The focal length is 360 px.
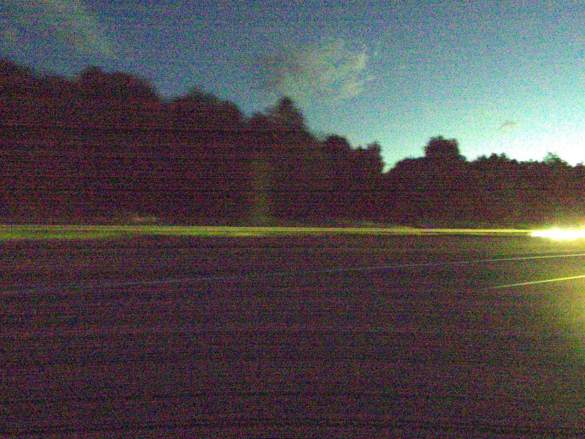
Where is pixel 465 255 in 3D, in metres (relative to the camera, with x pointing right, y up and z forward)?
(7.60, -1.53, 15.90)

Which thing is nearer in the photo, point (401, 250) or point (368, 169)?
point (401, 250)

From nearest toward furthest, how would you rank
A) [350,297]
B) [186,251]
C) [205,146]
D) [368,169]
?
[350,297] < [186,251] < [205,146] < [368,169]

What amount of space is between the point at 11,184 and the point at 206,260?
48933 mm

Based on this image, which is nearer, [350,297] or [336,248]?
[350,297]

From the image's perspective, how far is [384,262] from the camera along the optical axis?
1273cm

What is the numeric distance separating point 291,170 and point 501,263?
48.0m

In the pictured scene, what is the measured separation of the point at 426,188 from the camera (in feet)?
238

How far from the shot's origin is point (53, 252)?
816cm

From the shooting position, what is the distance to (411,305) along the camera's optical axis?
6.48 meters

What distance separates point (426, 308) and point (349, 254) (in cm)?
640

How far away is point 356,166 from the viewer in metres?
76.1

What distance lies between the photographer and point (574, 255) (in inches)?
694

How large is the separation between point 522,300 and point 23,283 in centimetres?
1015

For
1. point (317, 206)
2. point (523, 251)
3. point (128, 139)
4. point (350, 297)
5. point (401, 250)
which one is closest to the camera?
point (350, 297)

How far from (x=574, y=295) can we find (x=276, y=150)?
167ft

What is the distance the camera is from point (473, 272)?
1088cm

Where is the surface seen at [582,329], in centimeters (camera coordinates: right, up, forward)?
(426, -155, 533)

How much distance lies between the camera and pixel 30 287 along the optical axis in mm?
7173

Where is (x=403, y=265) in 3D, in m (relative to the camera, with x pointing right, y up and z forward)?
(3.72, -1.49, 12.17)

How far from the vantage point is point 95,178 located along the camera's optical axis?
54.8m

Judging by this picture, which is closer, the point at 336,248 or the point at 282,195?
the point at 336,248

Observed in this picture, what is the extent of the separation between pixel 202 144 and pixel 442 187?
164 feet
